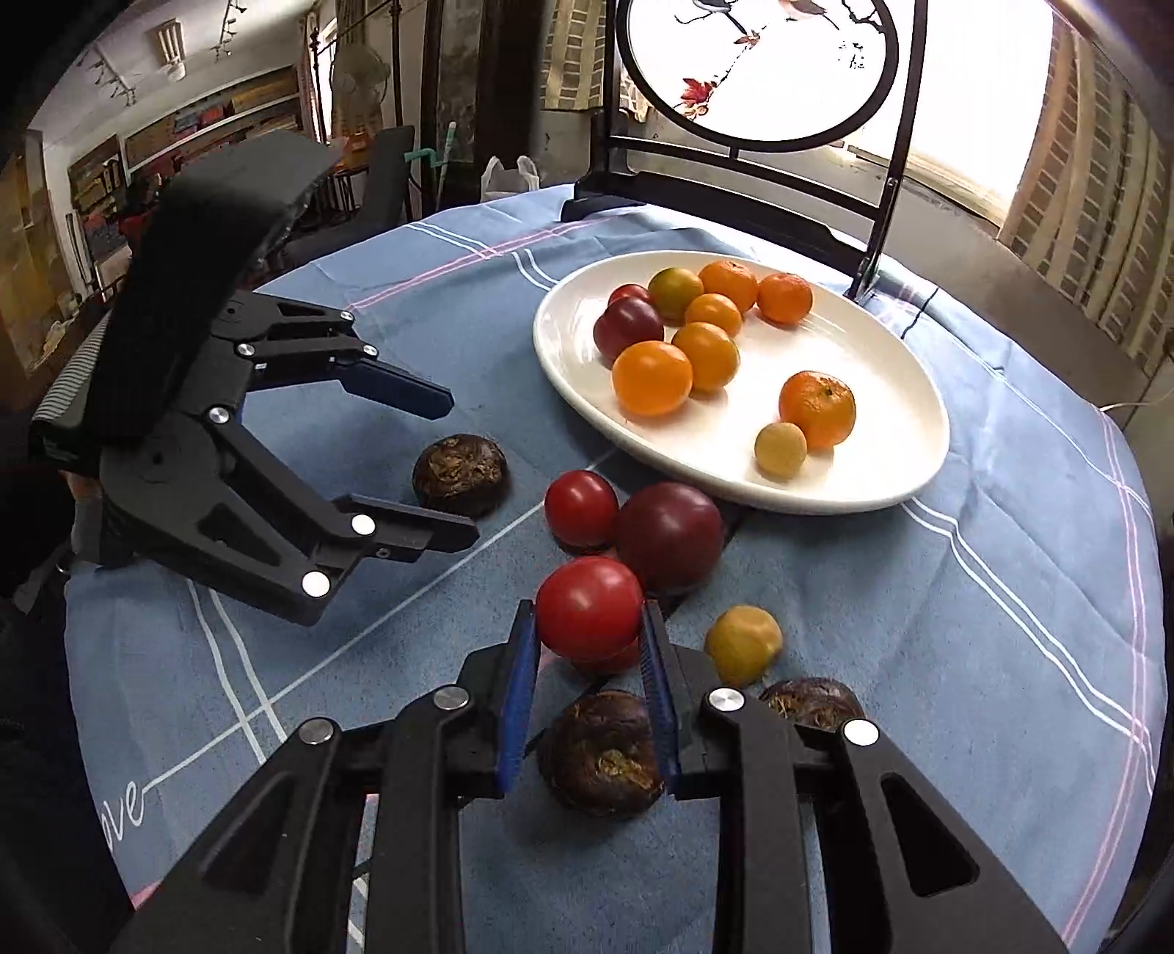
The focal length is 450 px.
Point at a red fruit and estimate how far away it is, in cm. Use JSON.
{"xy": [670, 538], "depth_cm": 15.0}
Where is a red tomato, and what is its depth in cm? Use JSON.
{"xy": [588, 604], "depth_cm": 11.1}
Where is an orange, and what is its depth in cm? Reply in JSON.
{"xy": [650, 372], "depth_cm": 20.3}
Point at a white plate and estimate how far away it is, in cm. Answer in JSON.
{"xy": [894, 452], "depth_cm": 21.0}
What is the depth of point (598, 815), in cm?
11.0
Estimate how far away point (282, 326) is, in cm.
14.6
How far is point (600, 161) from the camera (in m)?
0.45
